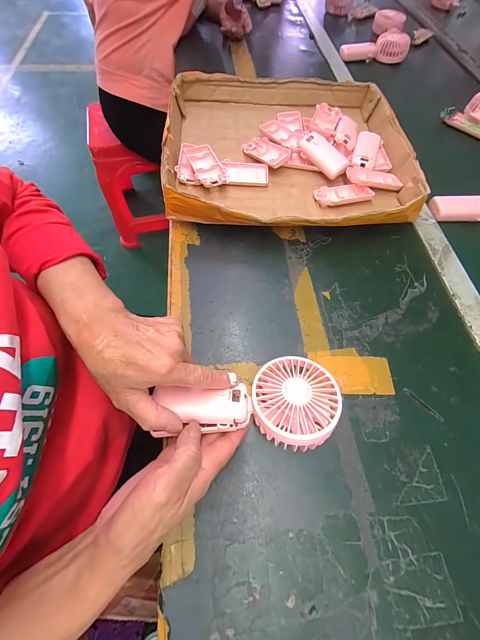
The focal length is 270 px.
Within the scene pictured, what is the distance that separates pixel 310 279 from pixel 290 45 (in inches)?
27.79

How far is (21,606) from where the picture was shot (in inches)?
9.05

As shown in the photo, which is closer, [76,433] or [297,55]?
[76,433]

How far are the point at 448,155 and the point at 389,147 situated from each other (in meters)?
0.258

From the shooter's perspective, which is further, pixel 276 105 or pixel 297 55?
pixel 297 55

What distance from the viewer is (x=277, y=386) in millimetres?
286

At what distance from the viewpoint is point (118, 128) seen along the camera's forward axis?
732 mm

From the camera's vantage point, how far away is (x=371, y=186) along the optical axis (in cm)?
41.5

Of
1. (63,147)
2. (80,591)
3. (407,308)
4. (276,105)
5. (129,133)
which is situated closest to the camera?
(80,591)

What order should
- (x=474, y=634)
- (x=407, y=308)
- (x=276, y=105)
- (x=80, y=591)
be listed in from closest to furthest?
(x=80, y=591)
(x=474, y=634)
(x=407, y=308)
(x=276, y=105)

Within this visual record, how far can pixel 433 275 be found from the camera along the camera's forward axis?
1.260 feet

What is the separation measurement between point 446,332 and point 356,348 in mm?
131

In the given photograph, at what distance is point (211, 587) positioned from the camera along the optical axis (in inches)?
10.84

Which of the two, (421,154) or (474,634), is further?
(421,154)

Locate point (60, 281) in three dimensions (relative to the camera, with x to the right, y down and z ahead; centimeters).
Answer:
(-16.5, -4.0, 26.1)

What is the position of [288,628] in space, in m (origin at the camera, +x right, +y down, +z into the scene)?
(0.043, 0.252, 0.266)

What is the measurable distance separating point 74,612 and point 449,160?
36.12 inches

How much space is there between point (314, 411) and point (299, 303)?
0.152 metres

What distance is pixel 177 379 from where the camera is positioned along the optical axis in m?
0.252

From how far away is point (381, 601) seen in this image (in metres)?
0.271

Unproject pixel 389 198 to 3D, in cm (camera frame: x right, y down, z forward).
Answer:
(25.5, -21.2, 42.0)

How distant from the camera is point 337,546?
0.284 metres

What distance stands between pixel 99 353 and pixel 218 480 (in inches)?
6.86
